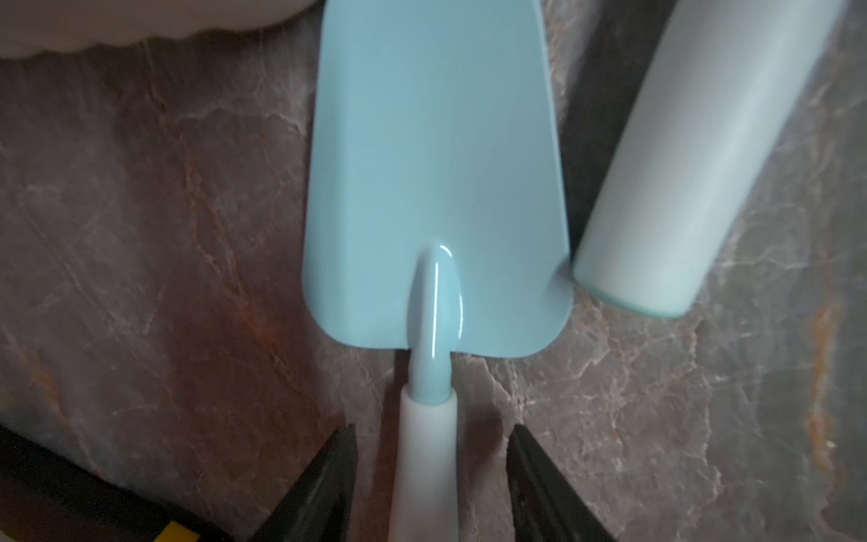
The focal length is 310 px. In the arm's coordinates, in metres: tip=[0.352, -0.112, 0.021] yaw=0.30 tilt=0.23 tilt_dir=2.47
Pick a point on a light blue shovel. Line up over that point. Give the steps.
Light blue shovel: at (436, 163)
Spot straight below the gripper: (430, 441)
Offset right in the picture ≈ 0.001 m
Offset up in the picture ≈ 0.077 m
Picture right, in the arm's axes = (cos(yaw), sin(yaw)) = (cos(0.30), sin(0.30)) = (0.955, 0.296)
Picture up, in the arm's axes = (-sin(yaw), cos(yaw)) = (-0.296, 0.955)
Move = offset right × picture right + offset up × picture up = 0.001 × (0.955, 0.296) + 0.077 × (-0.296, 0.955) = (-0.022, 0.074) m
Goal = tip + move = (0.352, -0.112) + (-0.022, 0.074) = (0.330, -0.038) m
Distance to move = √((-0.022)² + 0.074²) = 0.077 m
Lined up before moving (within 0.02 m)? 0.077 ≥ 0.02, so no
